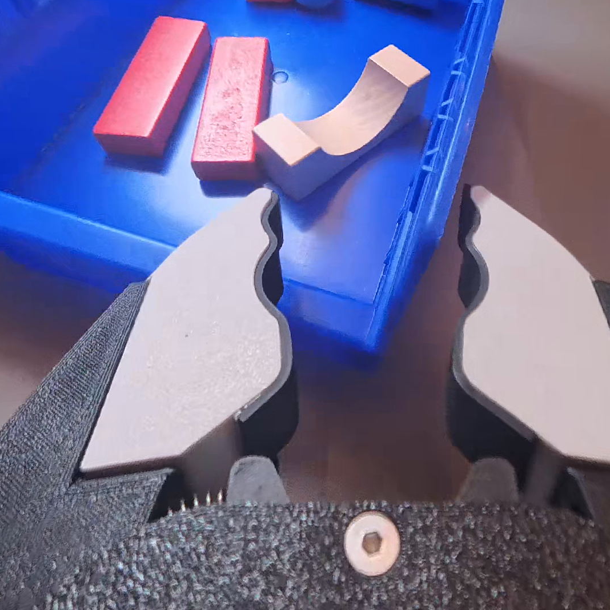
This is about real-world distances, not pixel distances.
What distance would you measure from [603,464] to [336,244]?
164mm

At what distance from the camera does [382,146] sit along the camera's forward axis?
232mm

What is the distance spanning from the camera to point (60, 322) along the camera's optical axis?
213 mm

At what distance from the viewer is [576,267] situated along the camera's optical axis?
8.9cm

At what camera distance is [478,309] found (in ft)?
0.270

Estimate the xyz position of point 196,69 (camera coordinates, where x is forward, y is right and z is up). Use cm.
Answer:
(25.5, -6.1, 13.6)

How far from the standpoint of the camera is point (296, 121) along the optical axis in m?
0.242

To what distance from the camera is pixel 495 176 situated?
24.9 centimetres

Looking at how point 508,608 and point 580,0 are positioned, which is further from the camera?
point 580,0

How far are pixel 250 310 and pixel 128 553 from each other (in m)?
0.041

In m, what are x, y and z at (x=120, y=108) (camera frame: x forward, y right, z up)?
(0.230, -0.090, 0.100)

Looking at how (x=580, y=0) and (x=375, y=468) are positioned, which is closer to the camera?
(x=375, y=468)

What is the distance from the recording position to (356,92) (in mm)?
223

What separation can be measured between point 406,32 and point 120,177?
0.190 meters

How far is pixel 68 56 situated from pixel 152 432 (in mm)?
241

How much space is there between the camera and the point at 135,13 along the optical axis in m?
0.263

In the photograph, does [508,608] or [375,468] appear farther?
[375,468]

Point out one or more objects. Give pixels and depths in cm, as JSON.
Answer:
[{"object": "natural-wood arch block", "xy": [346, 119], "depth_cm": 22.4}]
